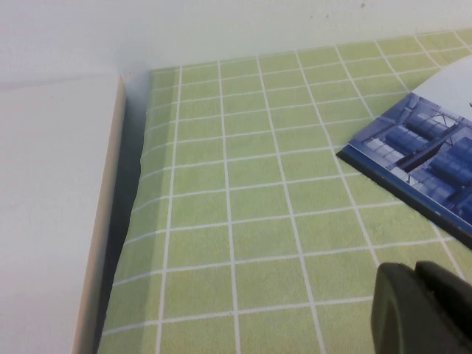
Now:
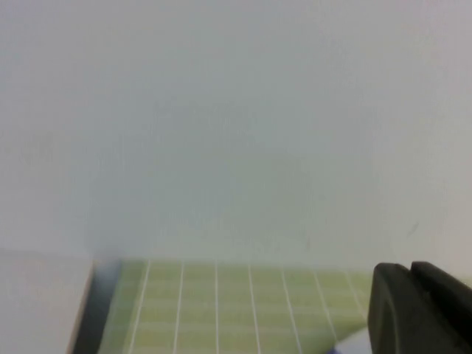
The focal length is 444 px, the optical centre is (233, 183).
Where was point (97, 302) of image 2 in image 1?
[138, 126]
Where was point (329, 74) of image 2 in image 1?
out of view
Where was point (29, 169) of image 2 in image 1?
out of view
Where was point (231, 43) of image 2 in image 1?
out of view
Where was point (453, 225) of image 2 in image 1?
out of view
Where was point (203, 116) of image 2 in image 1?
out of view
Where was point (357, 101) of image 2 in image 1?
out of view
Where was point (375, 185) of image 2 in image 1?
out of view
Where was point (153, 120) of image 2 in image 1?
out of view
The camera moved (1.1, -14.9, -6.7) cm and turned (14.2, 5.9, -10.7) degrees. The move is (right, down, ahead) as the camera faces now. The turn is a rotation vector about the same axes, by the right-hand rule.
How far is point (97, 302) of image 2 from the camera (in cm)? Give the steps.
Match in image 1: (138, 126)
Lens distortion: small
Corrected for the turn = (138, 126) rotated by (-14.2, -5.9, 10.7) degrees = (92, 215)
Parallax in y = 215 − 302 = -87 px
Pixels from centre = 215 − 183 = 32 px
Depth = (focal length × move down − pixels from centre × move ahead) / parallax = (444 × (-14.9) − 32 × (-6.7)) / (-87) = (-6615.6 − (-214.4)) / (-87) = -6401.2 / (-87) = 73.6 cm
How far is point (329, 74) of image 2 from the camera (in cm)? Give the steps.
Match in image 1: out of view, so can't triangulate
Estimated depth ≈ 58.7 cm
